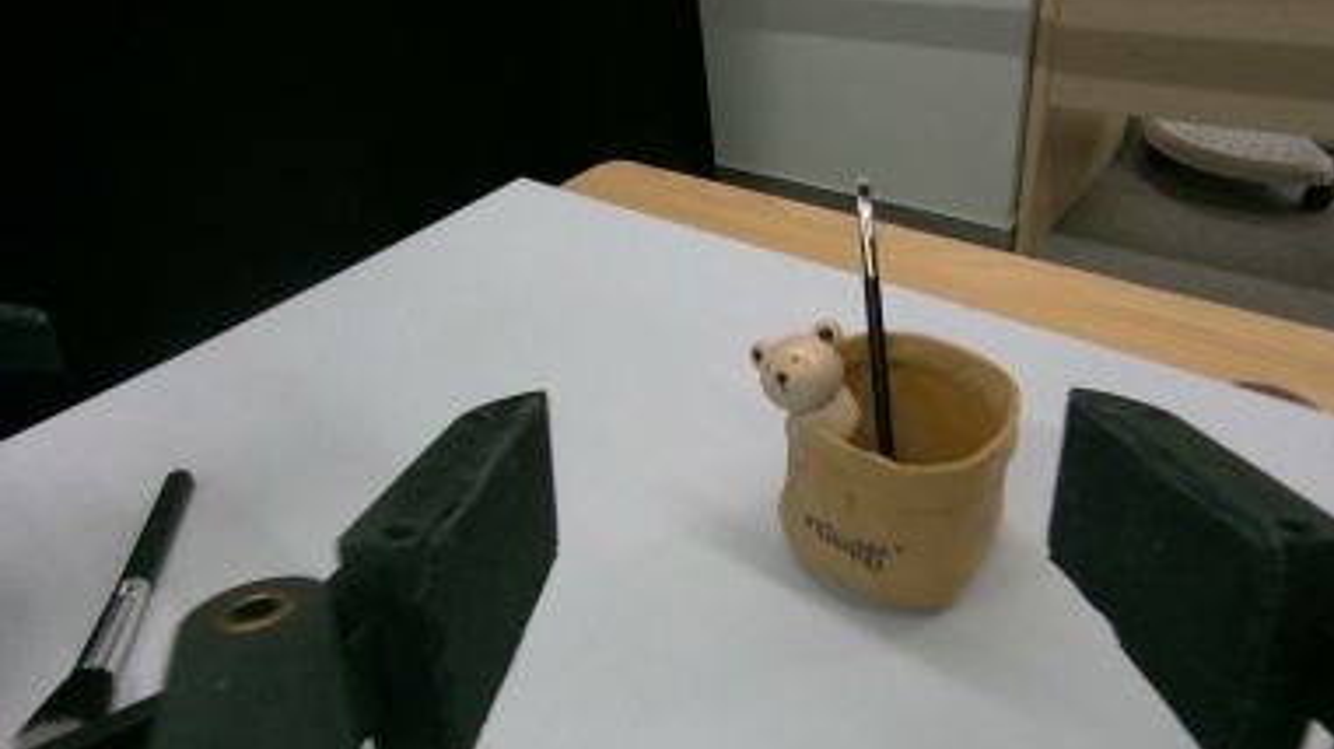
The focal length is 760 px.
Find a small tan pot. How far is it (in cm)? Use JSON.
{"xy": [887, 523], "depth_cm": 24.8}
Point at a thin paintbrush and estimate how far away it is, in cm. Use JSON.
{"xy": [78, 701], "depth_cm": 27.6}
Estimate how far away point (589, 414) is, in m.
0.39
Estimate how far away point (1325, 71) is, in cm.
112.7
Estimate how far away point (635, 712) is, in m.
0.26
